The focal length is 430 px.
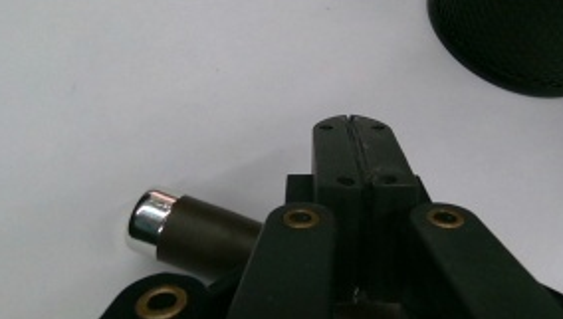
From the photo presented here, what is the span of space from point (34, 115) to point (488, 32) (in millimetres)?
159

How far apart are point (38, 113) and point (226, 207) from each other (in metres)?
0.071

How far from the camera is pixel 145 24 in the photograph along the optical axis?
16.8 centimetres

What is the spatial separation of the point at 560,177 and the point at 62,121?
0.170 metres

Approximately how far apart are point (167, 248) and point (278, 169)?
0.044m

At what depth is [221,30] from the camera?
0.167 metres

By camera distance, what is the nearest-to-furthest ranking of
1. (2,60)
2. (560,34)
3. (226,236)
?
(226,236) < (560,34) < (2,60)

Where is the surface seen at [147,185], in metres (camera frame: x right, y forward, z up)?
(-0.041, 0.137, -0.008)

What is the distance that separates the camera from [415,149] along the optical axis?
0.146 meters

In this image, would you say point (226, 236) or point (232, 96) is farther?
point (232, 96)

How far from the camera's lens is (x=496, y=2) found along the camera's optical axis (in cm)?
13.9

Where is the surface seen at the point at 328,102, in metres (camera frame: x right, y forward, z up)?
(0.017, 0.153, 0.021)

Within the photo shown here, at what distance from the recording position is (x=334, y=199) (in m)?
0.064

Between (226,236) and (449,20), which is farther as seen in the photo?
(449,20)

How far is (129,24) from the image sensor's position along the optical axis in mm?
167

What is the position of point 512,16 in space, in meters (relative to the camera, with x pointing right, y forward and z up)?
(0.078, 0.138, 0.048)

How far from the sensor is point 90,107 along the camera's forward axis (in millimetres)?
150

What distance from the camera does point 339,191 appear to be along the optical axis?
2.50 inches

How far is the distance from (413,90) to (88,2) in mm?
130

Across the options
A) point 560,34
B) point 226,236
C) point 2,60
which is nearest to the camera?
point 226,236

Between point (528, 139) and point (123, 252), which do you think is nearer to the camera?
point (123, 252)

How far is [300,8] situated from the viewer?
174 millimetres

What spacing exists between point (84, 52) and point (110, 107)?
1.08 inches
